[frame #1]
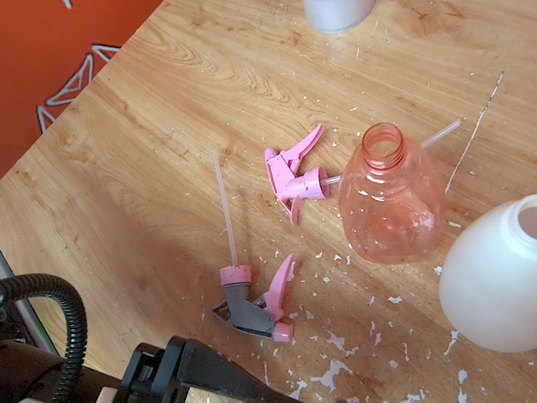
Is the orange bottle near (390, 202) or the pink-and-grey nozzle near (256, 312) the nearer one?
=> The orange bottle.
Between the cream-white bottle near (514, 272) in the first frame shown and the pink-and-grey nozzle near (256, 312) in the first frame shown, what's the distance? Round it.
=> I'd say 22 centimetres.
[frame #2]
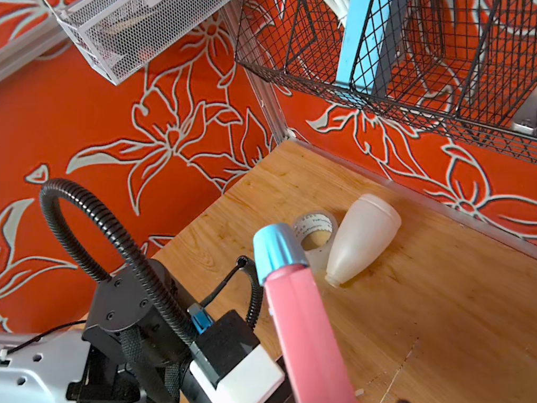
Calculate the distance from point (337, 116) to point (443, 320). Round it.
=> Roughly 41 centimetres in a straight line.
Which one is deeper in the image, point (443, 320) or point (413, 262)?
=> I think point (413, 262).
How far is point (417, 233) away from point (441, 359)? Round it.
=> Around 20 centimetres, point to point.
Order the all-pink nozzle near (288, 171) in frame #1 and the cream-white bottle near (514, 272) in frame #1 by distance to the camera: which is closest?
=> The cream-white bottle is nearer.
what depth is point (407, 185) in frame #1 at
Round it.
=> 24 centimetres.
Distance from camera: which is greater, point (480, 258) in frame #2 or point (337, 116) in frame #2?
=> That would be point (337, 116) in frame #2.
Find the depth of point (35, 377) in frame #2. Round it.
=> It's about 28 centimetres away.
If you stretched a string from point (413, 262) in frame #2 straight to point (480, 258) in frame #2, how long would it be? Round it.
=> Around 9 centimetres.
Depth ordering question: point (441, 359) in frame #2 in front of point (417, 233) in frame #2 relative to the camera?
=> yes
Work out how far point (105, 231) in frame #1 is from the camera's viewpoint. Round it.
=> Close to 46 centimetres.
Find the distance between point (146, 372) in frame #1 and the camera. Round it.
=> About 18 centimetres.
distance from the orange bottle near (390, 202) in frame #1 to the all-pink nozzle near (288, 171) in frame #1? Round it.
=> ~16 centimetres
